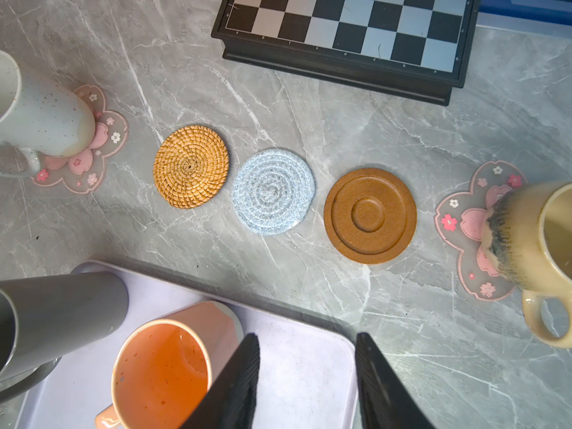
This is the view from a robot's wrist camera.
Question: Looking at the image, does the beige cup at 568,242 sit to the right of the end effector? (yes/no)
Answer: Yes

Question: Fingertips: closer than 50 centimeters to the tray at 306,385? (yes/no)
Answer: Yes

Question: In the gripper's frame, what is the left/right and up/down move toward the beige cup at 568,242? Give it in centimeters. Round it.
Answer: 27 centimeters right, 5 centimeters down

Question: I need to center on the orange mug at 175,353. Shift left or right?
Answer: Left

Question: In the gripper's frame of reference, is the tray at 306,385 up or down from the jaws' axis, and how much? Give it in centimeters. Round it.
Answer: 20 centimeters down

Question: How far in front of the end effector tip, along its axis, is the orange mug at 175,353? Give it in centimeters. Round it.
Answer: Roughly 11 centimeters

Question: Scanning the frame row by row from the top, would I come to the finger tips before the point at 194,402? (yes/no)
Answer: Yes

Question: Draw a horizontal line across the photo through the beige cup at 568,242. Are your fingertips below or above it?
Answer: Below

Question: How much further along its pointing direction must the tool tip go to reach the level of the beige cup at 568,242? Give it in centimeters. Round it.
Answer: Roughly 14 centimeters

